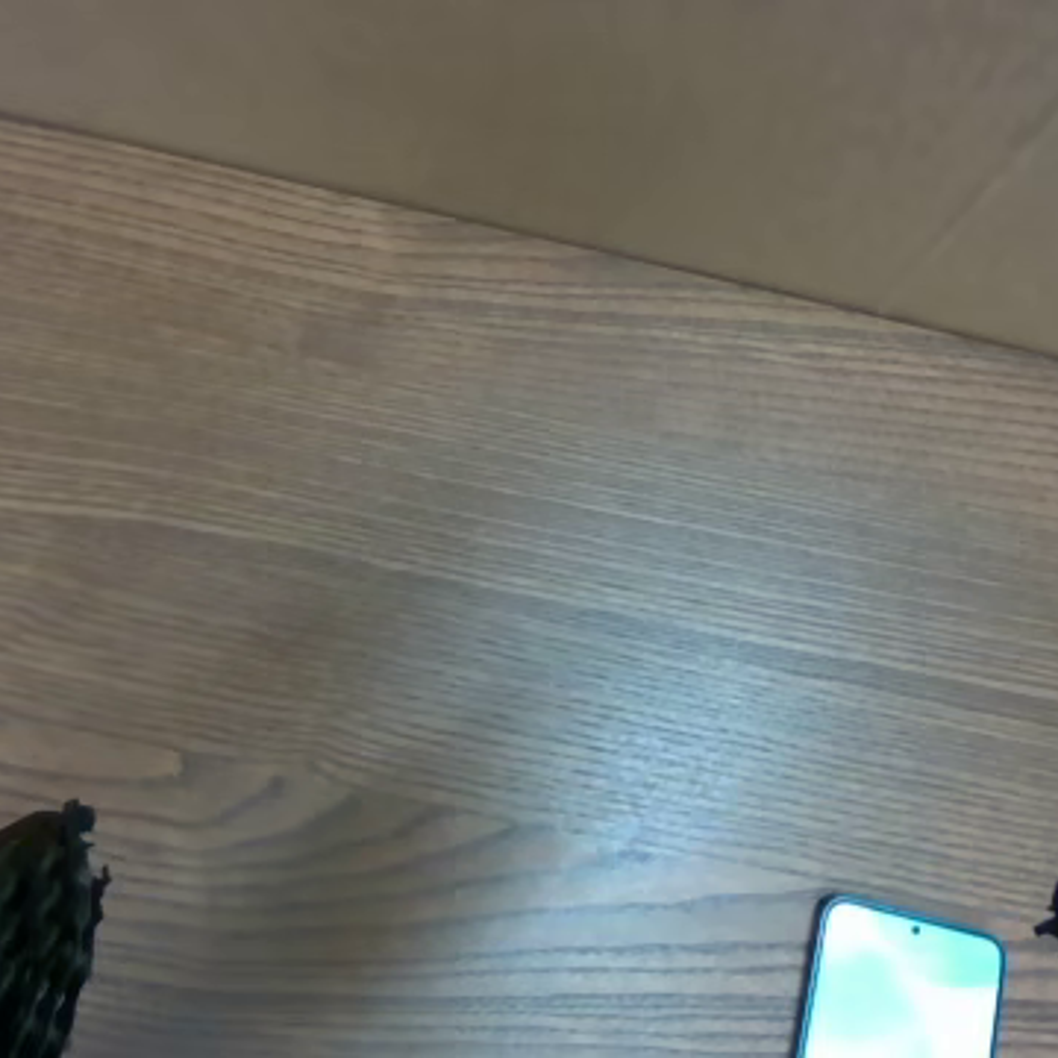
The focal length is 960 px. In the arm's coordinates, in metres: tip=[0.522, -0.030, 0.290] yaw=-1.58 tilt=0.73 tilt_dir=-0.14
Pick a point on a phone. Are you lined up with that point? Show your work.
Phone: pixel (906, 971)
Where the gripper would land if lowered vertically: (455, 807)
Error right in the picture ≈ 0.178 m
Error up in the picture ≈ -0.060 m
Picture right, in the arm's axes = (cos(yaw), sin(yaw)) = (cos(-1.58), sin(-1.58)) = (-0.009, -1.000)
Picture up, in the arm's axes = (-sin(yaw), cos(yaw)) = (1.000, -0.009)
Move = error right × picture right + error up × picture up = 0.178 × (-0.009, -1.000) + (-0.060) × (1.000, -0.009) = (-0.062, -0.177) m
Goal = tip + move = (0.522, -0.030) + (-0.062, -0.177) = (0.460, -0.207) m
Distance to move = √((-0.062)² + (-0.177)²) = 0.188 m
Lined up (within 0.02 m)? 0.188 ≥ 0.02, so no
